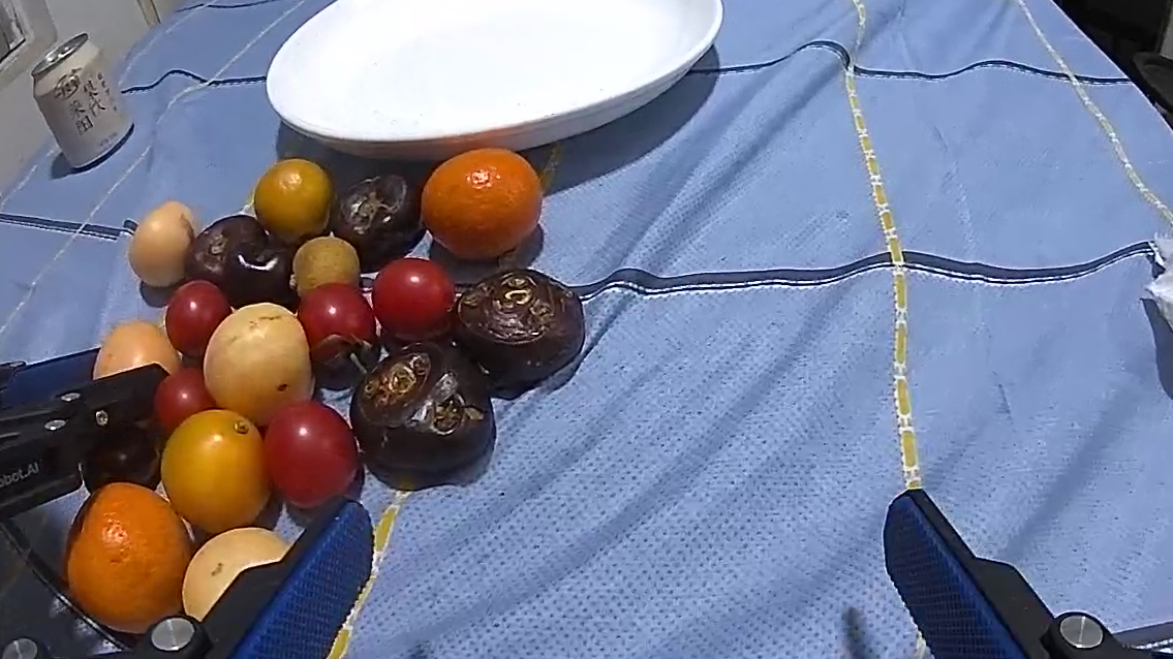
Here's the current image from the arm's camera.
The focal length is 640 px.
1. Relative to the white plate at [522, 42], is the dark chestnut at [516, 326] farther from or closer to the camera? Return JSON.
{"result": "closer"}
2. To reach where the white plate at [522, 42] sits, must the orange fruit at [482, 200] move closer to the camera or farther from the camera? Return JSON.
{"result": "farther"}
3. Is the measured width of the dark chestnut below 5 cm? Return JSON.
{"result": true}
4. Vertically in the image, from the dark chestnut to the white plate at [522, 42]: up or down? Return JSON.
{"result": "up"}
